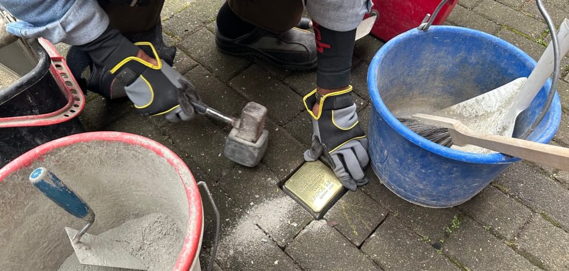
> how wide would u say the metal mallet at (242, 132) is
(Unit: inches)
It's about 4.2 in across.
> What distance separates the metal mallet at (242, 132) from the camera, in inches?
I'd say 33.2 in.
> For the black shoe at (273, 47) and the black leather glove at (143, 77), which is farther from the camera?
The black shoe is deeper.
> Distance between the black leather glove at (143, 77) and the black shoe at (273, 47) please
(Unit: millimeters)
I'd say 349 mm.
